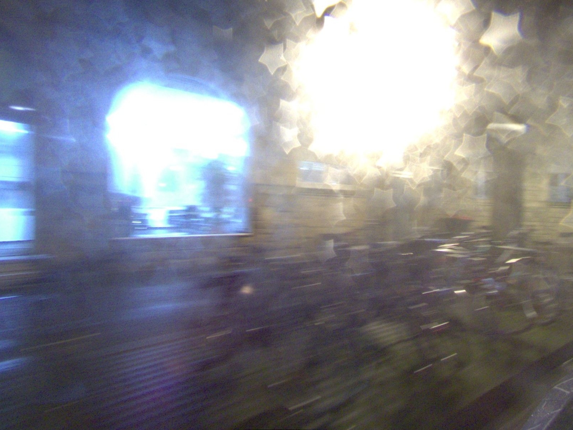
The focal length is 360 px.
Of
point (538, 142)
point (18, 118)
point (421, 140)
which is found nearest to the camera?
point (18, 118)

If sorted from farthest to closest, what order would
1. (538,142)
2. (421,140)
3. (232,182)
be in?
1. (538,142)
2. (421,140)
3. (232,182)

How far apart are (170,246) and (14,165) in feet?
8.94

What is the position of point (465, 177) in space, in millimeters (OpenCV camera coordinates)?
(5883, -1198, 11772)

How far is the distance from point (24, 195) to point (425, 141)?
33.2 ft

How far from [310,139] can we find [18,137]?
5.99 meters

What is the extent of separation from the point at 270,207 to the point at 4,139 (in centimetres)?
493

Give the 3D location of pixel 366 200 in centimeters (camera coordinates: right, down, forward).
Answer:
(216, -38, 965)

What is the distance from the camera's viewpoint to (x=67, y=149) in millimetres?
5688

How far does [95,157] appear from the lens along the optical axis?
19.6ft

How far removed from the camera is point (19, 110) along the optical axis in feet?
17.6

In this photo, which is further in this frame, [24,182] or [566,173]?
[566,173]

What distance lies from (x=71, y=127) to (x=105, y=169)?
816mm

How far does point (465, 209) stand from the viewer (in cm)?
1177

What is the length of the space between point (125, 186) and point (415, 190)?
8397 millimetres

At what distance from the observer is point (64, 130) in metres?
5.65

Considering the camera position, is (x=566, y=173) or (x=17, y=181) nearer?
(x=17, y=181)

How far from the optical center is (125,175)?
20.8 ft

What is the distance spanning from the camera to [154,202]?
6.64 meters

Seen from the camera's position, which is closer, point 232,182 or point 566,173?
point 232,182

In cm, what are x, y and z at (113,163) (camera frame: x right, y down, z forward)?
(-302, -86, 616)

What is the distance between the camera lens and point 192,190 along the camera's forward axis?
7063mm

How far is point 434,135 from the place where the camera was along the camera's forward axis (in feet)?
37.4
